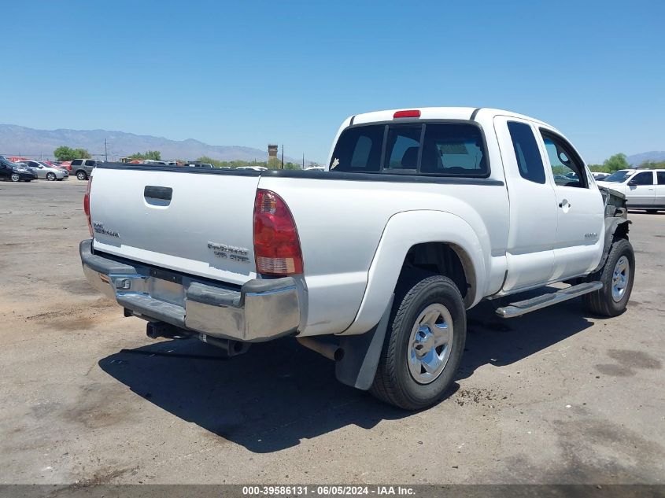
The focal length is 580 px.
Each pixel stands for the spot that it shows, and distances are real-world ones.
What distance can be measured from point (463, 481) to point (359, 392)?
1.36 meters

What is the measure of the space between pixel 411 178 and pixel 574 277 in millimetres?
3042

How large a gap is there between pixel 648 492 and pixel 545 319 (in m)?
3.78

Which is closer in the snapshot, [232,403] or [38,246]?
[232,403]

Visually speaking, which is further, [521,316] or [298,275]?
[521,316]

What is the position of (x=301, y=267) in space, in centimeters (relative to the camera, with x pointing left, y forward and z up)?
(17, 321, -10)

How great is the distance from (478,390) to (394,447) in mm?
1235

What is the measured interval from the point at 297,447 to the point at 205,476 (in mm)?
609

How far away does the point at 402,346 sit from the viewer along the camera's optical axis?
3.80 metres

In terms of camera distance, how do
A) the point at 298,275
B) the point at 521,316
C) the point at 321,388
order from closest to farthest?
the point at 298,275
the point at 321,388
the point at 521,316

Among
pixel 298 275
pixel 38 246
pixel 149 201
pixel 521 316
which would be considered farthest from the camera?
pixel 38 246

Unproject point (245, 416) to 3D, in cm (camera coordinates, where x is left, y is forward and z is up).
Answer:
(59, 400, -115)

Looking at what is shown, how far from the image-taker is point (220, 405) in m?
4.17

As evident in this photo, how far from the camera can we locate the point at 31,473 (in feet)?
10.5

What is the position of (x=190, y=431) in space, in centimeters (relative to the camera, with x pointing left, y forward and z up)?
(91, 375, -117)

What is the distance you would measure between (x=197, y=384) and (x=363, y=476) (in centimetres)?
180

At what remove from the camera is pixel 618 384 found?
188 inches

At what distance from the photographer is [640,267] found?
10.6 meters

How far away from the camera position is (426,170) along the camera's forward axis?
5.19 m

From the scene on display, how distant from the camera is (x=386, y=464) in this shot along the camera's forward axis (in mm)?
3373

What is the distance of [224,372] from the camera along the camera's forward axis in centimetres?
482

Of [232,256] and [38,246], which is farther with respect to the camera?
[38,246]

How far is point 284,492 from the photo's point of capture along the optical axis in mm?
3066
